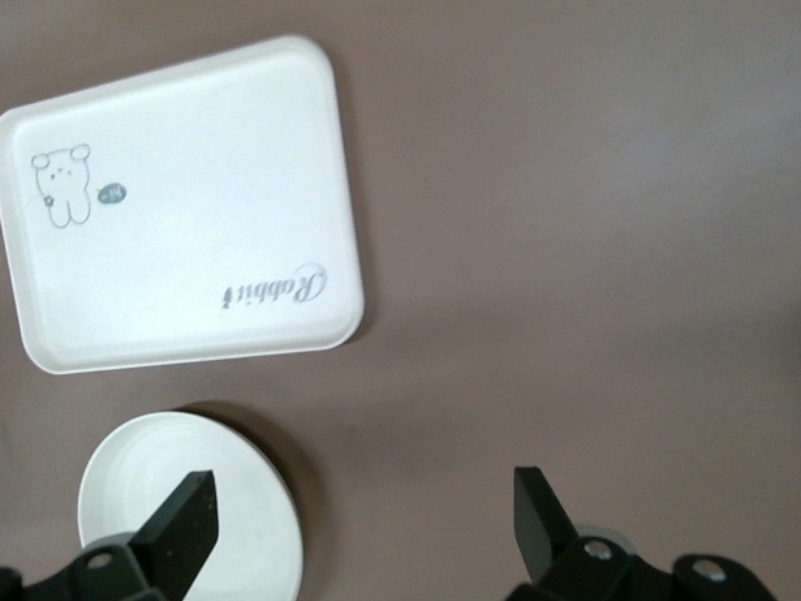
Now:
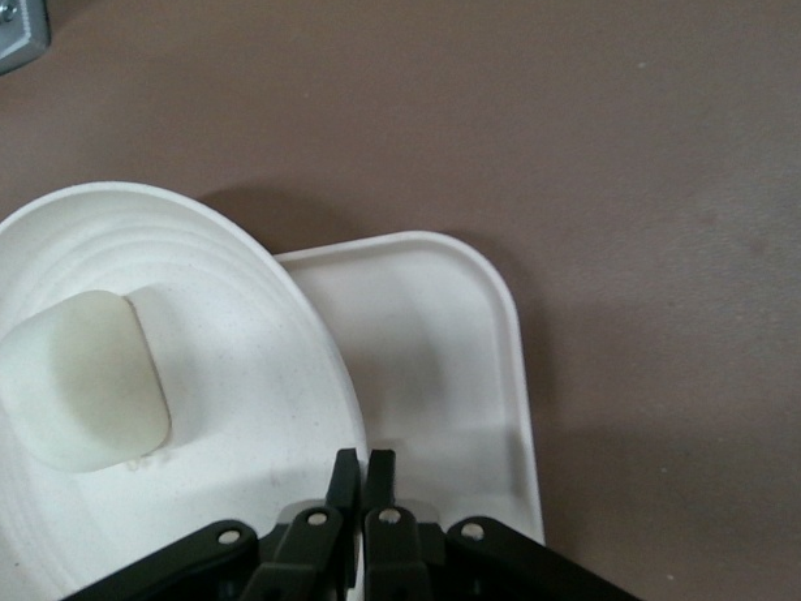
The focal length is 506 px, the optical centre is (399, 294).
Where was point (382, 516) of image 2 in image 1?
on the gripper
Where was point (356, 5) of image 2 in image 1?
out of view
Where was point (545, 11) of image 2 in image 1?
out of view
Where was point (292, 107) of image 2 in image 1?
out of view
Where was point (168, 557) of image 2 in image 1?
on the gripper
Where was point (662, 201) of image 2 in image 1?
[400, 9]
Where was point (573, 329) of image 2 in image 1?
[363, 75]
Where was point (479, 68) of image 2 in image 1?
out of view
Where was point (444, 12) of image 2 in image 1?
out of view
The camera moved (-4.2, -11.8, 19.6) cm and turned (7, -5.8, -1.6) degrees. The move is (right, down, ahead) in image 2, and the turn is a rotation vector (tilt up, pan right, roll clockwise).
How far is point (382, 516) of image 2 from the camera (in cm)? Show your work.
Match in image 1: it moves with the camera, so can't triangulate
Estimated depth ~ 11.7 cm
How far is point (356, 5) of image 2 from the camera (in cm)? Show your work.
Match in image 1: out of view, so can't triangulate
Estimated depth ~ 19.5 cm
